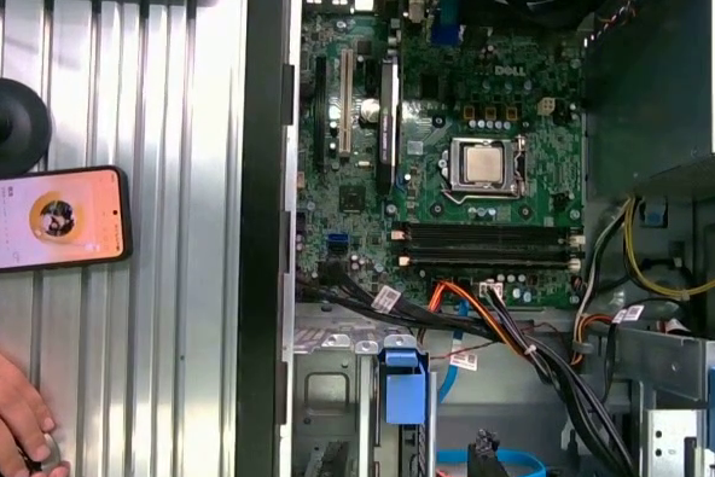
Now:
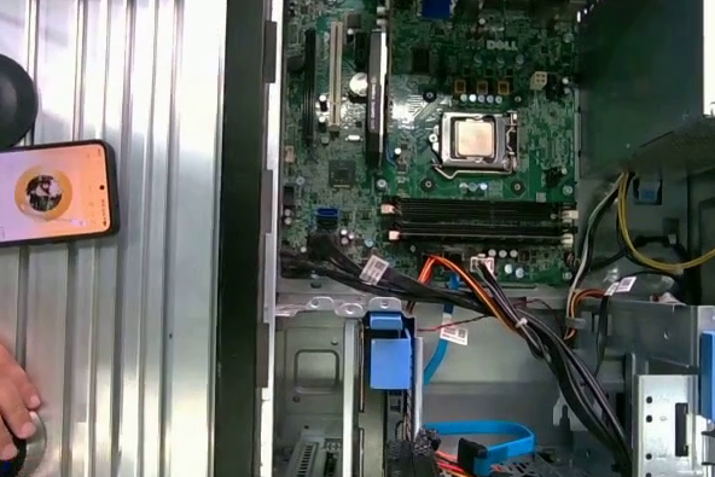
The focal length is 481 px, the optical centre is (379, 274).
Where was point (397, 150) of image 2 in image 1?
[407, 176]
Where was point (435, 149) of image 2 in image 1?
[444, 174]
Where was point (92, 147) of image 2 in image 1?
[105, 173]
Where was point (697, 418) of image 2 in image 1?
[705, 452]
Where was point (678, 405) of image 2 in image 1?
[687, 439]
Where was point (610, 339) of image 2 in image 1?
[618, 366]
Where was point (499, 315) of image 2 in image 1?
[508, 342]
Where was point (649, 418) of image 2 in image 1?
[658, 452]
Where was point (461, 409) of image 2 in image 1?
[470, 431]
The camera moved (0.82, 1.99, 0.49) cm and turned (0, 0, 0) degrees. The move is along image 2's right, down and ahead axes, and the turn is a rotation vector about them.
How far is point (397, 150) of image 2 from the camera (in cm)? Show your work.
Same point in image 1: (407, 176)
Lens distortion: small
With the camera's turn undone = (407, 176) rotated by (0, 0, 0) degrees = (407, 176)
Disparity in y = 176 − 150 = 26 px
Pixels from centre = 176 − 274 = -98 px
Depth = (focal length × move down − pixels from centre × move ahead) / disparity = (481 × 1.99 − (-98) × 0.49) / 26 = (957.19 − (-48.02)) / 26 = 1005.21 / 26 = 38.7 cm
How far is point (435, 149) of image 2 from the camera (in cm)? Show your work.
Same point in image 1: (444, 174)
Lens distortion: small
With the camera's turn undone = (444, 174) rotated by (0, 0, 0) degrees = (444, 174)
Disparity in y = 174 − 149 = 25 px
Pixels from centre = 174 − 274 = -100 px
Depth = (focal length × move down − pixels from centre × move ahead) / disparity = (481 × 1.99 − (-100) × 0.49) / 25 = (957.19 − (-49)) / 25 = 1006.19 / 25 = 40.2 cm
